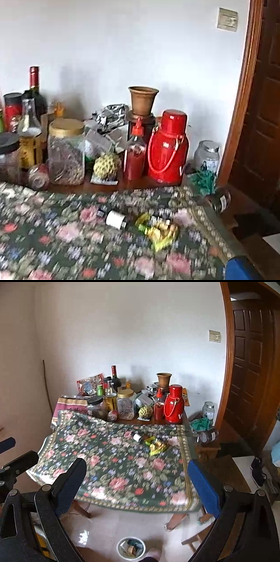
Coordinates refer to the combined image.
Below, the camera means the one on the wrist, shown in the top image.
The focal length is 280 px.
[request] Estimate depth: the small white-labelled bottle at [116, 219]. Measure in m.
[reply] 0.578 metres.
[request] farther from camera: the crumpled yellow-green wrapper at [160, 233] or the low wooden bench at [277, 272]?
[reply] The low wooden bench.
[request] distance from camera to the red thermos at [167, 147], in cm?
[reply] 68.2 centimetres.
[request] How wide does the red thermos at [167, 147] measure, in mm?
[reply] 104 millimetres.
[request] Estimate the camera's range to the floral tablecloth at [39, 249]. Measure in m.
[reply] 0.516 metres.
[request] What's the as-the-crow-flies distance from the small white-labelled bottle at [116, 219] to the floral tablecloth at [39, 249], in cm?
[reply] 17.1 centimetres.
